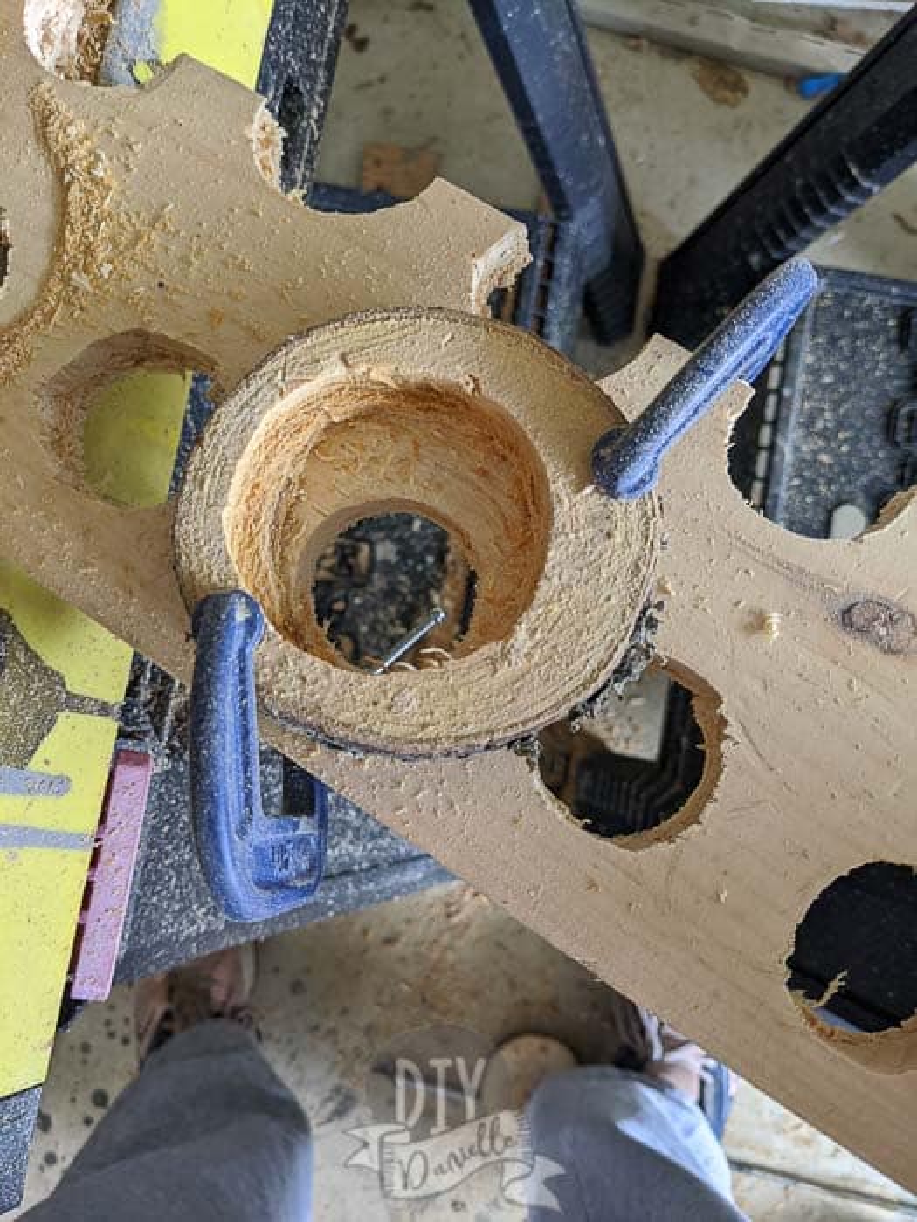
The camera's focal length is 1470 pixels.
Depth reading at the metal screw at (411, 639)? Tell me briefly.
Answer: 58.7 centimetres, roughly.
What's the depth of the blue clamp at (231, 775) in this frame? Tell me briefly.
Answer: Maybe 47.9 centimetres.
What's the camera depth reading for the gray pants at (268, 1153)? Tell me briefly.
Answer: Roughly 77.6 centimetres from the viewpoint.
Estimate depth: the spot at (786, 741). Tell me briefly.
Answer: Around 53.2 centimetres.
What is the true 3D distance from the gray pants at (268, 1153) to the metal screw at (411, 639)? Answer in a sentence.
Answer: It's about 34.3 centimetres.
